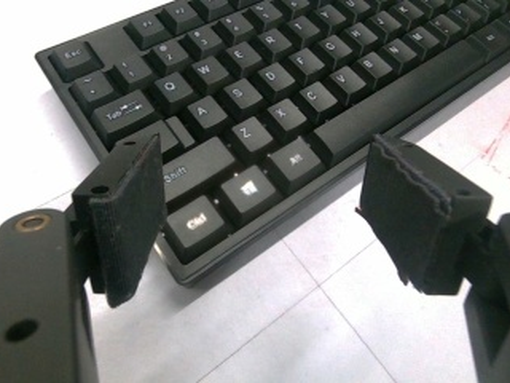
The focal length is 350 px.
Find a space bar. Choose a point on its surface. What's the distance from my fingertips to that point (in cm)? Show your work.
Where the fingertips would meet: pixel (256, 176), depth ≈ 10.8 cm
Space bar: pixel (340, 138), depth ≈ 14.7 cm
Forward = object depth − fingertip depth = 14.7 − 10.8 = 3.9 cm
Right of the fingertips ≈ 3.8 cm
Down from the fingertips ≈ -1.8 cm
Distance = √(forward² + right² + down²) = √(3.9² + 3.8² + (-1.8)²) = 5.7 cm
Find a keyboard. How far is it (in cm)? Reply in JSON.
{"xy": [266, 83], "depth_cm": 15.6}
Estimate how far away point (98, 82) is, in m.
0.149
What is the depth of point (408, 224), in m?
0.078
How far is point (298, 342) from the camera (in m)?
0.126
